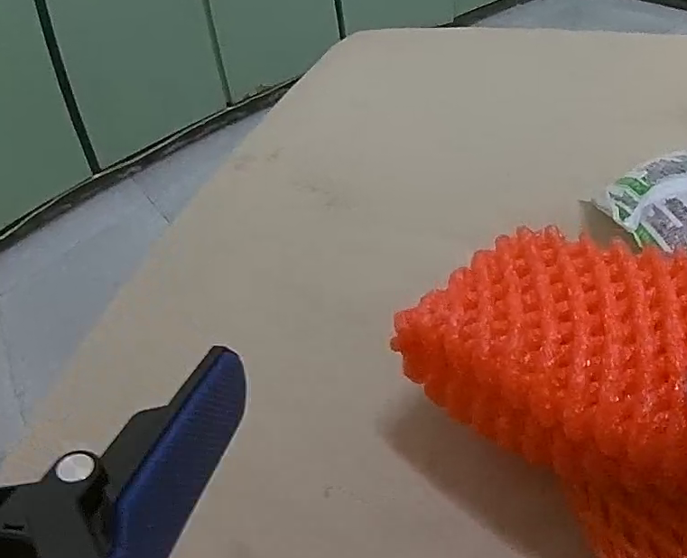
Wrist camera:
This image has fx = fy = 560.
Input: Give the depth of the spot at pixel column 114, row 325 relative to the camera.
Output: 10.0 in
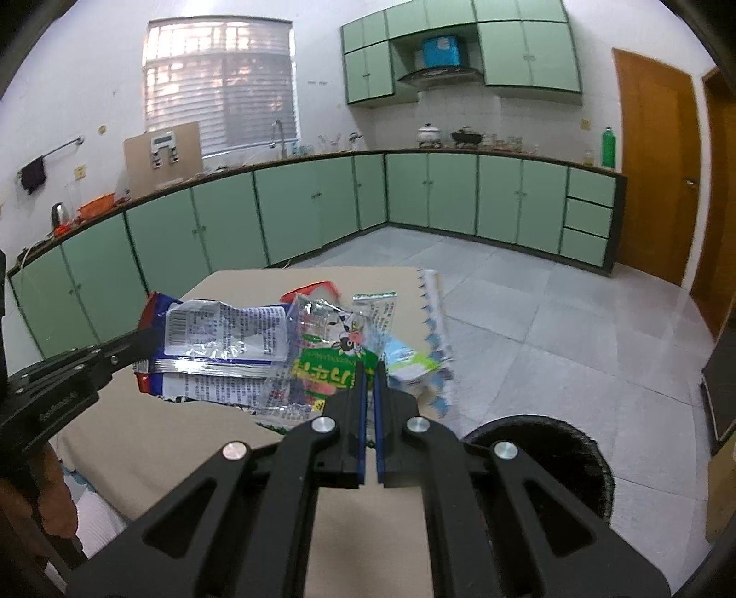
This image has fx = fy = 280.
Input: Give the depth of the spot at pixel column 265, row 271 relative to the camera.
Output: 25.0 in
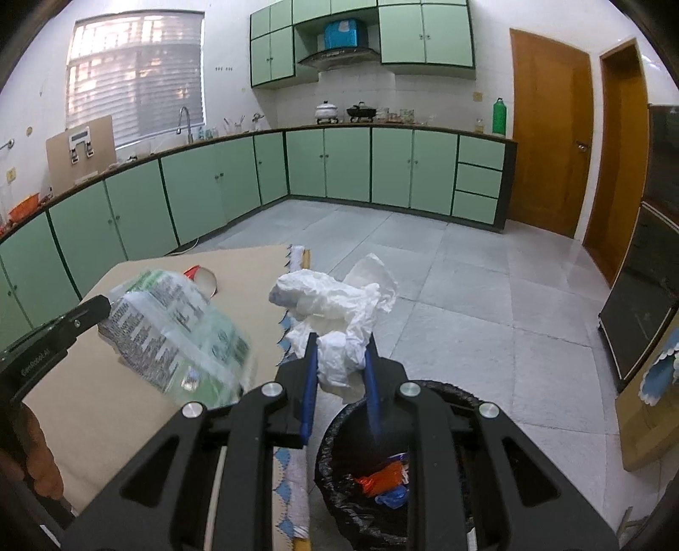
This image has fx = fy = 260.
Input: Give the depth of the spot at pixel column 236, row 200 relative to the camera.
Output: 79.7 in
